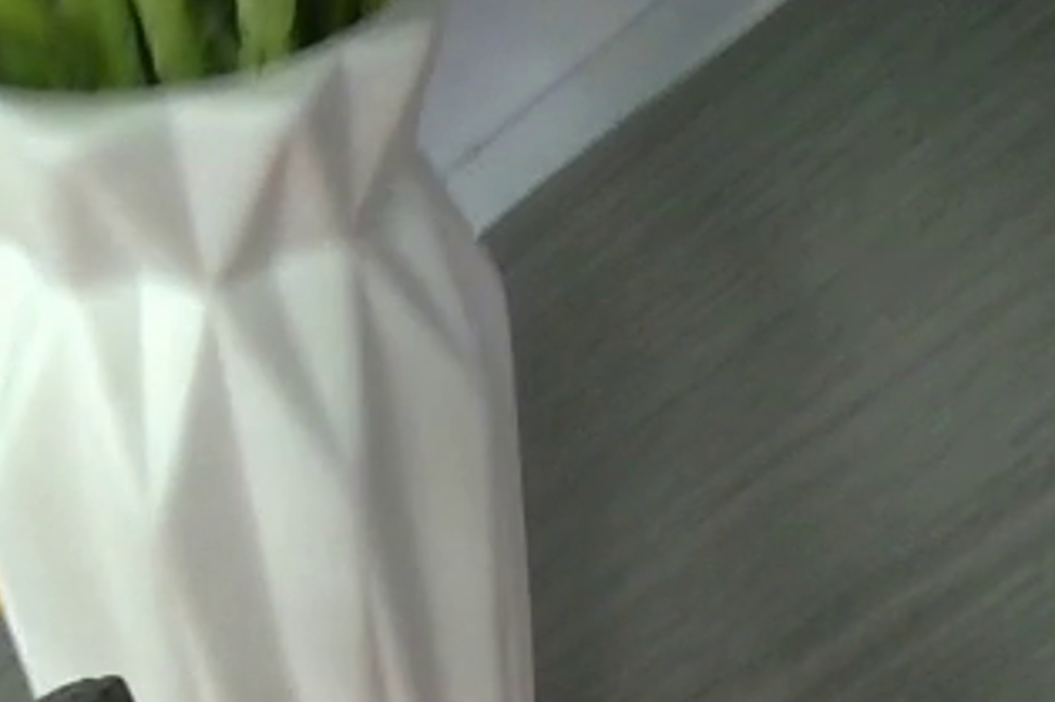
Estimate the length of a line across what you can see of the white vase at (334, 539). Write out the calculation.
Real size ≈ 7.1 cm
Edges: (4, 617), (517, 497)
Apparent size = √((517 − 4)² + (617 − 497)²) = 527 px
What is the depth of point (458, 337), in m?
0.18
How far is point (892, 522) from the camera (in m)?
0.33
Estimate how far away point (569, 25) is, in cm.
37.5
